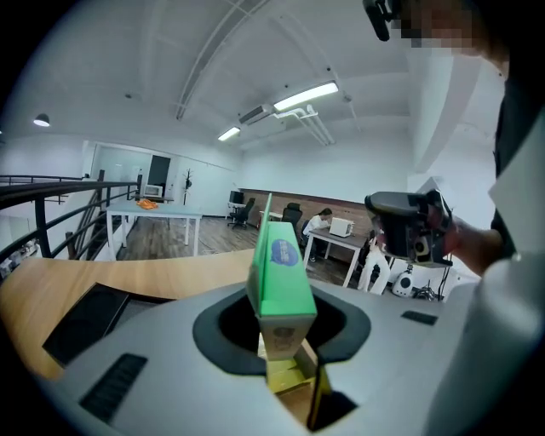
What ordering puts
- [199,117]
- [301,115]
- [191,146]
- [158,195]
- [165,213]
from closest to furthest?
[165,213]
[301,115]
[158,195]
[199,117]
[191,146]

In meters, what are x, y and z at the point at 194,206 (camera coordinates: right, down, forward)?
(-3.007, -0.386, 4.375)

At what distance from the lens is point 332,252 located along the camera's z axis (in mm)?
2852

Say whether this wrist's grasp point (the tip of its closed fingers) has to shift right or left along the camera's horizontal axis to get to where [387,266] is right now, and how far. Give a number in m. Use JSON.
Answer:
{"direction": "right", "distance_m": 1.616}

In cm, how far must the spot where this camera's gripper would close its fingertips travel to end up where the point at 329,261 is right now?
307.6

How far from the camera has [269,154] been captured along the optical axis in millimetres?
4163

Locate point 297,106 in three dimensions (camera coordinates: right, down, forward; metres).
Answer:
(0.518, -2.474, 2.345)

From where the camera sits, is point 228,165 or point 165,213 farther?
point 228,165

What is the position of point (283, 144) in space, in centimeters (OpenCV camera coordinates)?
(30.0, -230.3, 375.8)

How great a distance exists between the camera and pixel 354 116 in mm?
1863

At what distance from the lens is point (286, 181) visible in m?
3.70

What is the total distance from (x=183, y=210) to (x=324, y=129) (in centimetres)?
300.0

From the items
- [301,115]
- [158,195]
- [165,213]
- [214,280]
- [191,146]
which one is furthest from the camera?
[191,146]

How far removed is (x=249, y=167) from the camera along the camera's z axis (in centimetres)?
487.8

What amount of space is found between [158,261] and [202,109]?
4425 mm

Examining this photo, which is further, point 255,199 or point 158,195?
point 255,199

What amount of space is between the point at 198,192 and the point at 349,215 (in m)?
4.93

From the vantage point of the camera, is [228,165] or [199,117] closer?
[199,117]

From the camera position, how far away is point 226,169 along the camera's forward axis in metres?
4.91

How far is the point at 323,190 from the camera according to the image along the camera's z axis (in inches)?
117.25

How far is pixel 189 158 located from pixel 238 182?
2.17 meters

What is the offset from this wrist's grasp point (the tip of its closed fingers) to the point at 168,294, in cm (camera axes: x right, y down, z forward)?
(-33.3, 18.4, 18.0)

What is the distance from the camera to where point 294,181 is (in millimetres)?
3532

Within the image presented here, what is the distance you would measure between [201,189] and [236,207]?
1518 millimetres

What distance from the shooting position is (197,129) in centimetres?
377.5

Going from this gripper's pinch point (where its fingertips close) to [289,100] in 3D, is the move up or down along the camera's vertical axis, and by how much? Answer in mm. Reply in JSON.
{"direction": "up", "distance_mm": 2043}

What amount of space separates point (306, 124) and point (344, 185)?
154.7 centimetres
